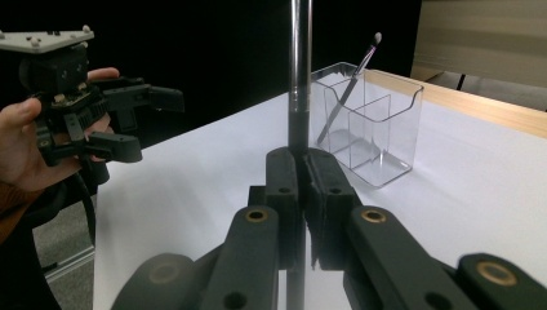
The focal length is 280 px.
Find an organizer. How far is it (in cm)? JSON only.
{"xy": [369, 125], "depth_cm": 26.8}
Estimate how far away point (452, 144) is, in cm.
34.2
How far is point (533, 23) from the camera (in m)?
1.113
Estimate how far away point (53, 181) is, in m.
0.300
